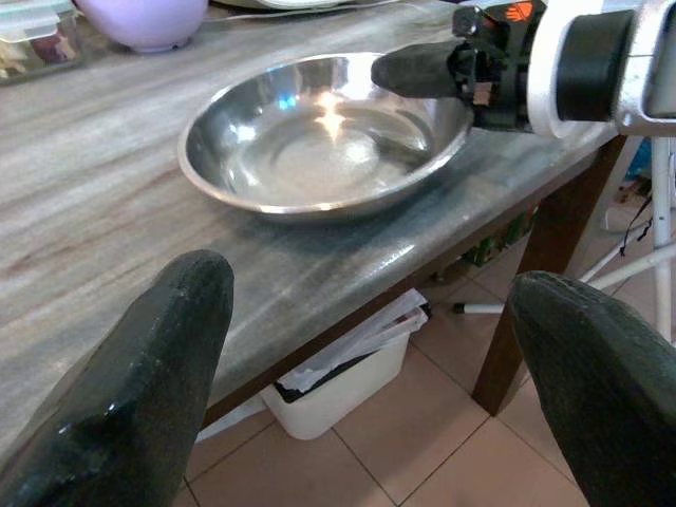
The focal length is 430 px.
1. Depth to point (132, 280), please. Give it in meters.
approx. 0.21 meters
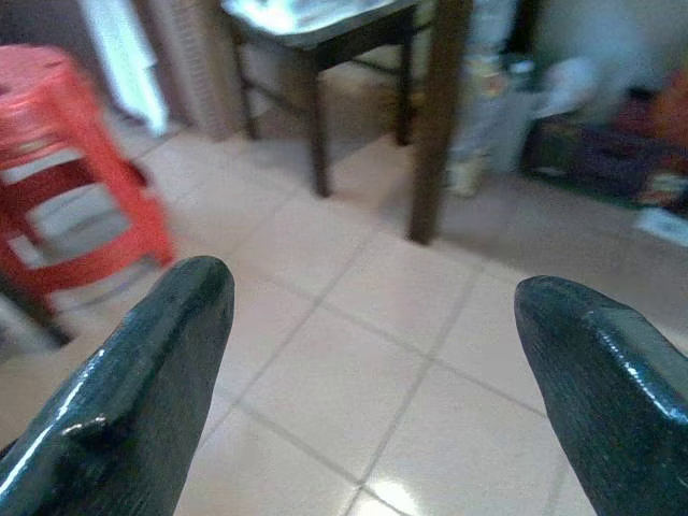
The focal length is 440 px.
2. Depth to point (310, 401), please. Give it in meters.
approx. 0.85 meters
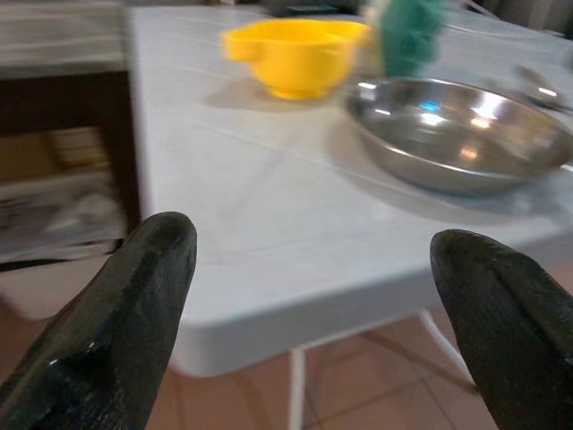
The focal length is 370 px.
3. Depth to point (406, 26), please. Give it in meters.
approx. 0.35 meters
